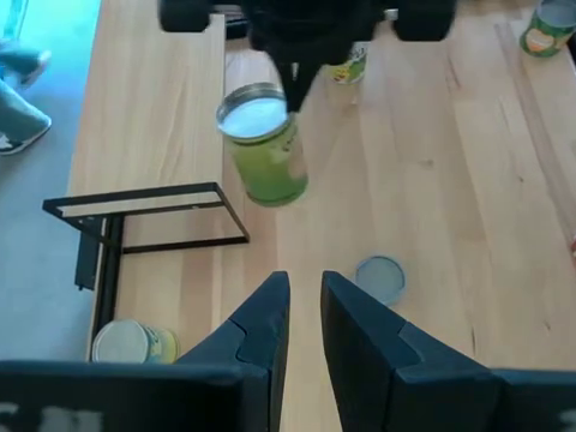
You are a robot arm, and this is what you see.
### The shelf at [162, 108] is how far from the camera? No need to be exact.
Roughly 49 cm from the viewpoint.

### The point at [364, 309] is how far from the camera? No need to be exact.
Roughly 8 cm from the viewpoint.

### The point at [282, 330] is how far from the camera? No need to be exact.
Roughly 7 cm from the viewpoint.

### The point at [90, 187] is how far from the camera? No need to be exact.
Roughly 46 cm from the viewpoint.

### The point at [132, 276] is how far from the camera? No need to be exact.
Roughly 57 cm from the viewpoint.

